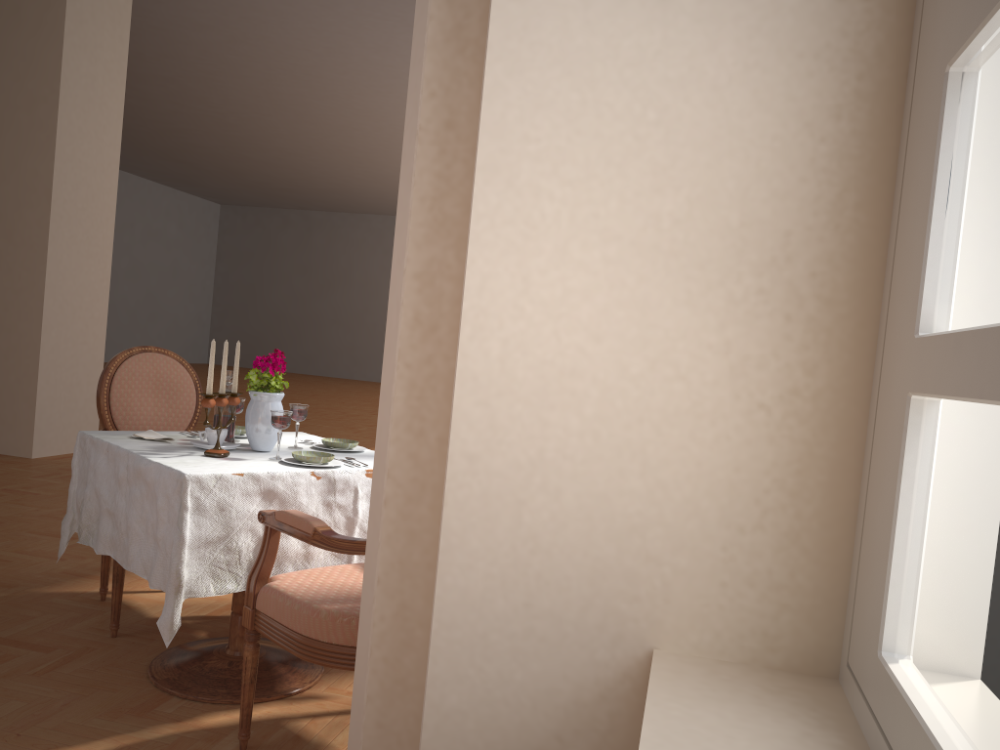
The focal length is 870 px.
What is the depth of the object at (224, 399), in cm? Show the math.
Edge pixels: (224, 340), (224, 457)
Real size ≈ 32.0 cm
Size in pixels = 457 − 340 = 117 px
Distance from the camera = focal length × real size / size in pixels = 870 × 32.0 / 117 = 237.9 cm
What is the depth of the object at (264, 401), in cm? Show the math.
Edge pixels: (266, 354), (266, 451)
Real size ≈ 28.4 cm
Size in pixels = 451 − 354 = 97 px
Distance from the camera = focal length × real size / size in pixels = 870 × 28.4 / 97 = 254.7 cm
